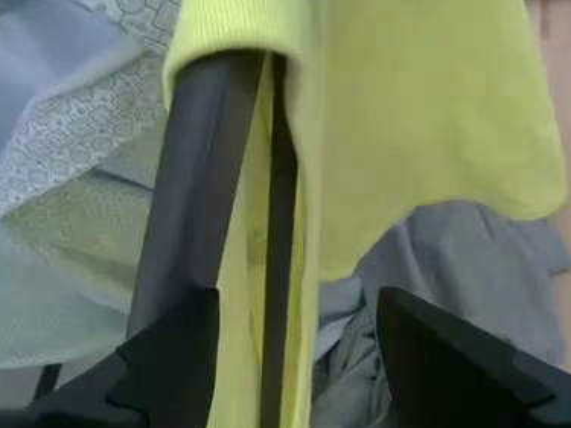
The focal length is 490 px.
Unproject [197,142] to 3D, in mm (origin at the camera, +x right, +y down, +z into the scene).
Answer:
(-18, -14, 98)

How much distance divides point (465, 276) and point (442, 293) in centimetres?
2.3

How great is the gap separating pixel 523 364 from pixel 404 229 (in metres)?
0.378

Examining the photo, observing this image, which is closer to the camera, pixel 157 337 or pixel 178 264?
pixel 157 337

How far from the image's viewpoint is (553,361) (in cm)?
40.7

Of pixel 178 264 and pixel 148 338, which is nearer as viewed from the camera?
pixel 148 338

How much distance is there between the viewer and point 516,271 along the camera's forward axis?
410 mm

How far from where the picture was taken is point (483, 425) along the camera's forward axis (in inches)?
2.66

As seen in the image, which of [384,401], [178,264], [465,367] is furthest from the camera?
[384,401]

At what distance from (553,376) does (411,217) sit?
1.267 ft

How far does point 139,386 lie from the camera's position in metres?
0.062

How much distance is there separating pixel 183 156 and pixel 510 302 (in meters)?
0.372

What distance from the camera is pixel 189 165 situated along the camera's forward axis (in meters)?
0.098

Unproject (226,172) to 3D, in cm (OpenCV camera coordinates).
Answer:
(-1.2, -0.8, 10.2)

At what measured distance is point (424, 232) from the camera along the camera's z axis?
432mm

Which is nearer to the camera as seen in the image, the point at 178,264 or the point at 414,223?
the point at 178,264

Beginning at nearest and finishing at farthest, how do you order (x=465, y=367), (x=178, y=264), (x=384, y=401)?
(x=465, y=367) → (x=178, y=264) → (x=384, y=401)

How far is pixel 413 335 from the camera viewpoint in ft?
0.290

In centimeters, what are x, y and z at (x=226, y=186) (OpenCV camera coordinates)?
(-1.3, -0.6, 10.2)

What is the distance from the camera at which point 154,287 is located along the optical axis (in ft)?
0.324

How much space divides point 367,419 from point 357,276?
123 millimetres

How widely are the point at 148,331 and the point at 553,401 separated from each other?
0.191ft

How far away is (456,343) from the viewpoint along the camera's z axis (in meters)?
0.078
